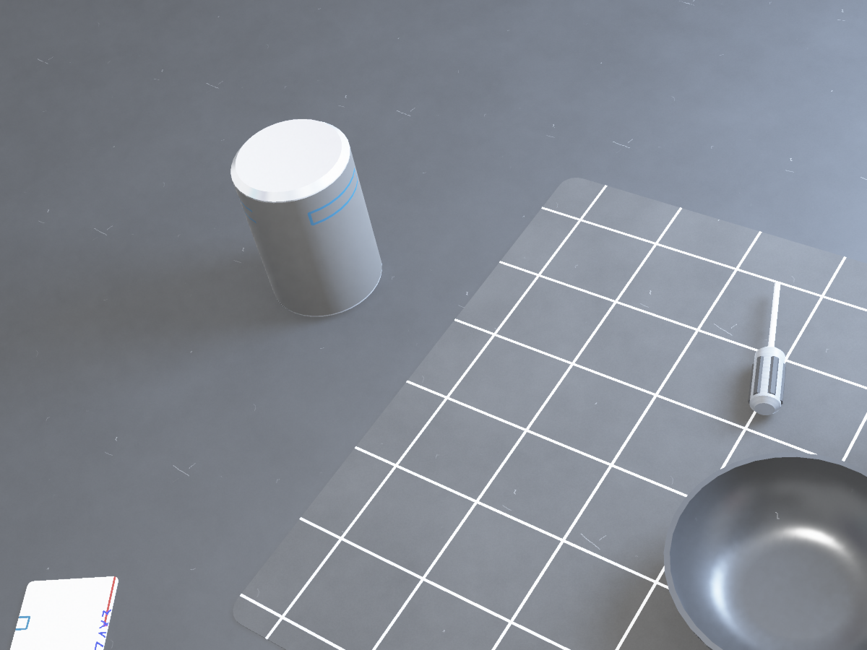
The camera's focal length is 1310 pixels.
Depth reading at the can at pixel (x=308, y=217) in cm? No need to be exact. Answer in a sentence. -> The z-distance from the camera to the can at pixel (x=308, y=217) is 78 centimeters.
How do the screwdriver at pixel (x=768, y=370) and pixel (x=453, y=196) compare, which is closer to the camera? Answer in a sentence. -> When the screwdriver at pixel (x=768, y=370) and pixel (x=453, y=196) are compared by distance to the camera, the closer is the screwdriver at pixel (x=768, y=370).
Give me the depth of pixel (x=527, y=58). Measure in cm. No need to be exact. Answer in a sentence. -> The distance between the camera and pixel (x=527, y=58) comes out to 99 centimeters.
